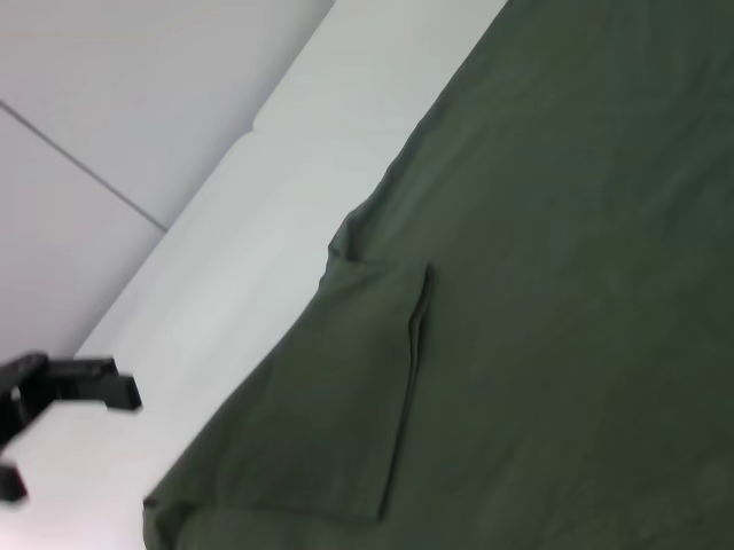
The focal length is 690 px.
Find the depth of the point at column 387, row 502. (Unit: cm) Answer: It's roughly 39.7 centimeters from the lens.
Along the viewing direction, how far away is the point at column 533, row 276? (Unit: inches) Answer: Estimated at 16.7 inches.
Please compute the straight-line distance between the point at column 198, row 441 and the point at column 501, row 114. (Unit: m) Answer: It's about 0.339 meters.
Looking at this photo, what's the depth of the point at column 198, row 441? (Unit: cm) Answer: It's 51.8 centimeters away.
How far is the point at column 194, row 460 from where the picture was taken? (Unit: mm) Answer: I'd say 511 millimeters.
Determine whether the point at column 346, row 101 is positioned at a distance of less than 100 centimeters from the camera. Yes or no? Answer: Yes.
